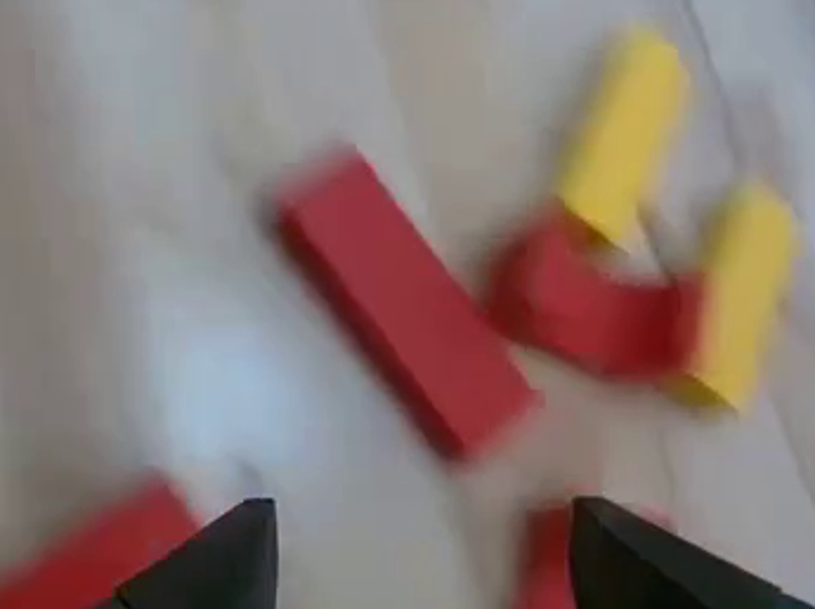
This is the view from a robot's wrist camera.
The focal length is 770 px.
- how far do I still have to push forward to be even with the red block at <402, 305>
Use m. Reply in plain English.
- Only counting the approach direction, the red block at <402, 305> is forward of the fingertip plane by 0.107 metres.
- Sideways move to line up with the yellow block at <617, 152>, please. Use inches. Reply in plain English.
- The lateral shift required before the jaws line up with the yellow block at <617, 152> is 2.8 inches right.
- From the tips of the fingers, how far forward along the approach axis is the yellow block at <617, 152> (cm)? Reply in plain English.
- Looking down the gripper's axis, the fingertips are behind the yellow block at <617, 152> by 15.4 centimetres.
